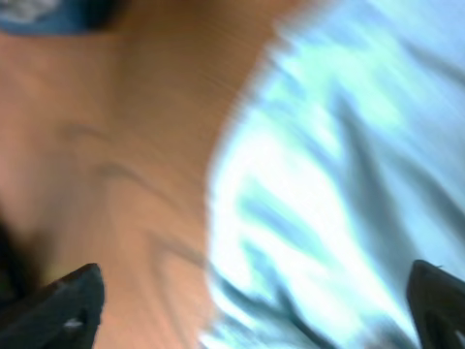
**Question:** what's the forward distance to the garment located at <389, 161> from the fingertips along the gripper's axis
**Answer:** About 8.2 cm.

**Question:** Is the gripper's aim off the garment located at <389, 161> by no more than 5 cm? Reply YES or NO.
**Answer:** NO

